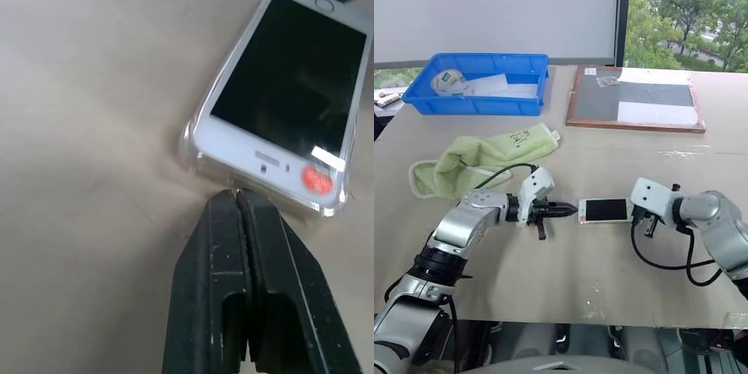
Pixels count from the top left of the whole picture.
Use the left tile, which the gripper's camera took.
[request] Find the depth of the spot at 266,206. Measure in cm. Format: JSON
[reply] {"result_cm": 7.9}
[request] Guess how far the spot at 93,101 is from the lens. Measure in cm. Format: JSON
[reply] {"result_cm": 11.1}
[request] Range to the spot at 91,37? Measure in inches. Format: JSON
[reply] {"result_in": 4.8}
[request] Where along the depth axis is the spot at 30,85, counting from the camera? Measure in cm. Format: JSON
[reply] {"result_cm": 10.9}
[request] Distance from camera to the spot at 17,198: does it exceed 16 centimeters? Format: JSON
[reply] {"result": false}
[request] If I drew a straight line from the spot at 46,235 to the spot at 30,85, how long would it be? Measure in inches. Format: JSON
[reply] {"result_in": 2.1}
